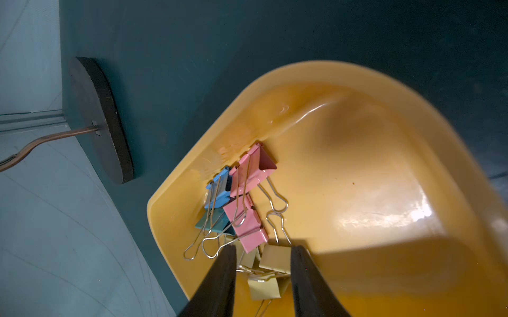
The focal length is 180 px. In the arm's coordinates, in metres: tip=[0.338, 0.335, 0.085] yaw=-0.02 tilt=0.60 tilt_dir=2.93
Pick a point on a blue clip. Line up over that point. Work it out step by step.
Blue clip: at (223, 178)
Where the gripper would land: (305, 194)
Offset right in the picture ≈ -0.079 m
Offset up in the picture ≈ -0.003 m
Picture right, in the arm's axes = (cos(yaw), sin(yaw)) = (cos(-0.02), sin(-0.02)) = (1.000, -0.020)
Picture up, in the arm's axes = (-sin(yaw), cos(yaw)) = (0.020, 1.000)
Move = offset right × picture right + offset up × picture up = -0.079 × (1.000, -0.020) + (-0.003) × (0.020, 1.000) = (-0.079, -0.001) m
Target = tip + move = (0.338, 0.335) + (-0.079, -0.001) = (0.259, 0.334) m
Length of the move = √((-0.079)² + (-0.001)²) = 0.079 m
Lined up to begin with (within 0.02 m)? 0.079 ≥ 0.02, so no
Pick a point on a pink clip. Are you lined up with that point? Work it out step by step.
Pink clip: at (262, 165)
Where the gripper would land: (305, 194)
Offset right in the picture ≈ -0.032 m
Offset up in the picture ≈ 0.022 m
Picture right, in the arm's axes = (cos(yaw), sin(yaw)) = (cos(-0.02), sin(-0.02)) = (1.000, -0.020)
Picture up, in the arm's axes = (-sin(yaw), cos(yaw)) = (0.020, 1.000)
Move = offset right × picture right + offset up × picture up = -0.032 × (1.000, -0.020) + 0.022 × (0.020, 1.000) = (-0.032, 0.023) m
Target = tip + move = (0.338, 0.335) + (-0.032, 0.023) = (0.306, 0.358) m
Length of the move = √((-0.032)² + 0.023²) = 0.039 m
Lined up (within 0.02 m)? 0.039 ≥ 0.02, so no
